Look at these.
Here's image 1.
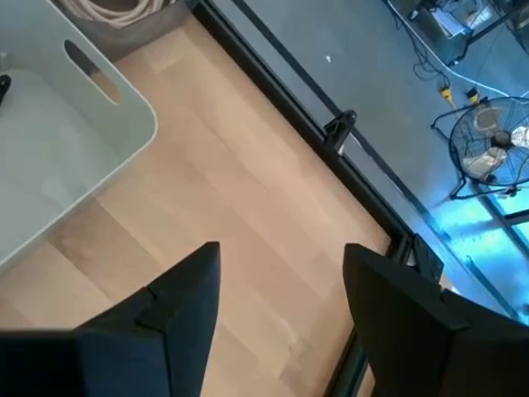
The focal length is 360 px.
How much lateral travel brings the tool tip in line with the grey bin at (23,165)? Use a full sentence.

The lateral offset of the grey bin at (23,165) from the gripper fingertips is 0.19 meters to the left.

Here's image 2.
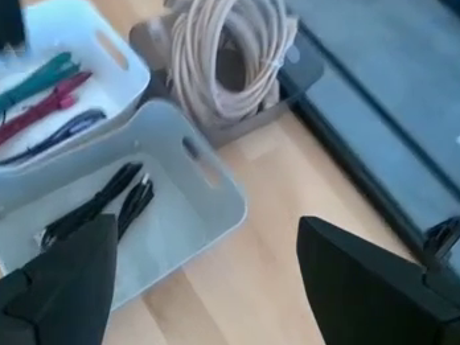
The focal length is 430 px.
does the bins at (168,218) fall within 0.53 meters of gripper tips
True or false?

true

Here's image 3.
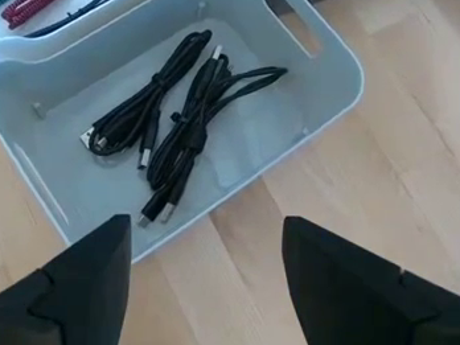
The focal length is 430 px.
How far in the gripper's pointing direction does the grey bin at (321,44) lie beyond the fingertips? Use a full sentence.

Along the tool axis, the grey bin at (321,44) sits beyond the tool tip by 0.18 meters.

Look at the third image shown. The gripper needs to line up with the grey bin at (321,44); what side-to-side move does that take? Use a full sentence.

Compared with the fingertips, the grey bin at (321,44) sits off to the side by 0.08 meters to the right.

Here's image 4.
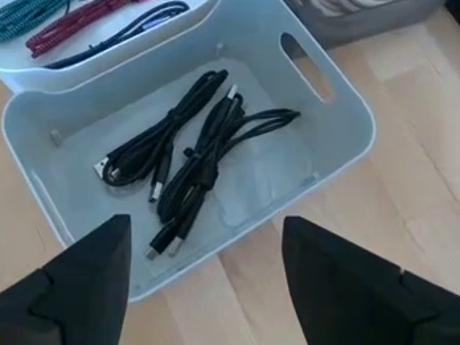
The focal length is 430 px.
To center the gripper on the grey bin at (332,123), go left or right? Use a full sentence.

For alignment with the grey bin at (332,123), the direction of travel is right.

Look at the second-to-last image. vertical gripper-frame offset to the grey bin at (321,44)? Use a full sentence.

Aligning the fingers with the grey bin at (321,44), as seen in the wrist camera, takes a vertical move of 0.03 meters up.

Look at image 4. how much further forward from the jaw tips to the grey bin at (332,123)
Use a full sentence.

Counting only the direction the gripper points, the grey bin at (332,123) is ahead of the jaw tips by 0.18 meters.

